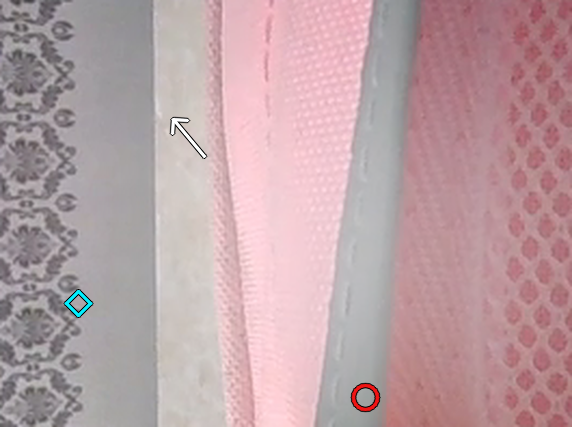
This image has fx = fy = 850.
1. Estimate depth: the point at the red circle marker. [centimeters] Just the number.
7.9
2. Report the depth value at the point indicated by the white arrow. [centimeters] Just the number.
55.5
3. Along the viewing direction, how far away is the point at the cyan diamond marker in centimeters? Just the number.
63.9
